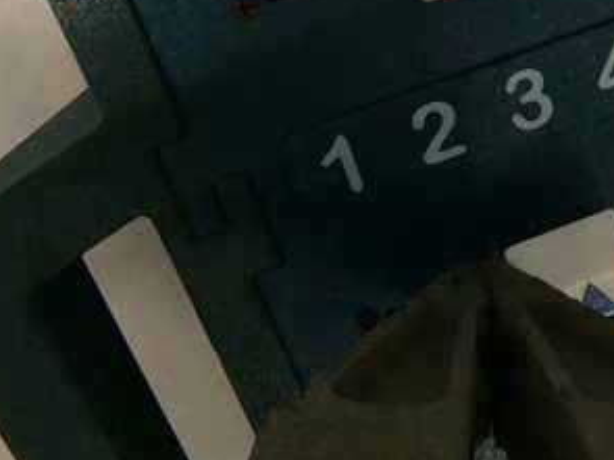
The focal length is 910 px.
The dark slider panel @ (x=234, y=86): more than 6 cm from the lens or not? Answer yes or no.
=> yes
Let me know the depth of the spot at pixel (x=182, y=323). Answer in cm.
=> roughly 24.5 cm
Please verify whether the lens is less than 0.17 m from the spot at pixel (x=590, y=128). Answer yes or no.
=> yes
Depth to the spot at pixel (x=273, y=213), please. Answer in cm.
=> roughly 13.9 cm
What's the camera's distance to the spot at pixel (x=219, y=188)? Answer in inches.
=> roughly 5.4 in
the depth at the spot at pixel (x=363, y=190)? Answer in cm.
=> roughly 13.8 cm
